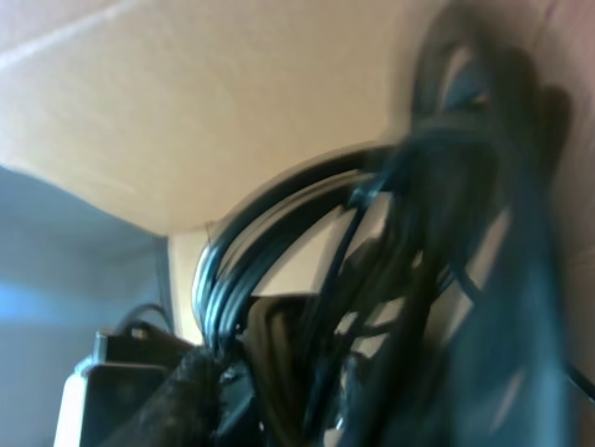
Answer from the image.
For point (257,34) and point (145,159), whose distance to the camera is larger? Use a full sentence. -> Seen from the camera, of point (257,34) and point (145,159) the further one is point (145,159).
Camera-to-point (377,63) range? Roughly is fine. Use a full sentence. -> Relative to the camera, point (377,63) sits at a depth of 65 centimeters.
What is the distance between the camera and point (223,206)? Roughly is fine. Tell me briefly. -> The photo places point (223,206) at a depth of 102 centimeters.
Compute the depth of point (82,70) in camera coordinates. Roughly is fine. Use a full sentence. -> In this image, the depth of point (82,70) is roughly 53 centimeters.
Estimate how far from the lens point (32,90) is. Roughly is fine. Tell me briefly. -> Along the camera's viewing axis, point (32,90) is 55 centimeters out.
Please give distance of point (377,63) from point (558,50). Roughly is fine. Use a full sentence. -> A string stretched from point (377,63) to point (558,50) would measure 29 centimeters.
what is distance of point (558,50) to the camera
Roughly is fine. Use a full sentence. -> The estimated depth of point (558,50) from the camera is 40 centimeters.
